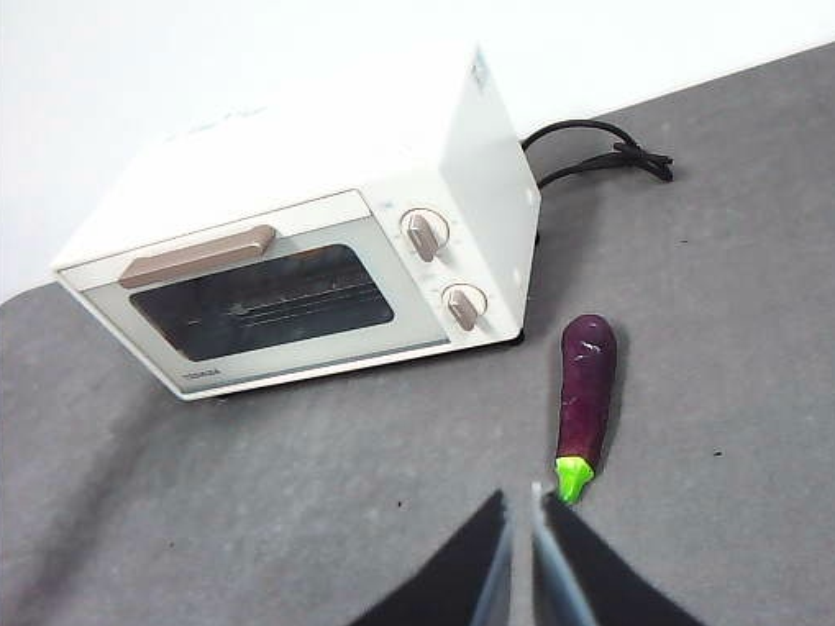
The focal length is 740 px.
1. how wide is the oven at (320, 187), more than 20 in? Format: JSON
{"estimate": false}
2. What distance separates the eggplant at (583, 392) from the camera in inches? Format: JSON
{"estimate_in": 21.5}
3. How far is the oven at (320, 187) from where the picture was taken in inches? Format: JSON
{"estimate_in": 21.1}
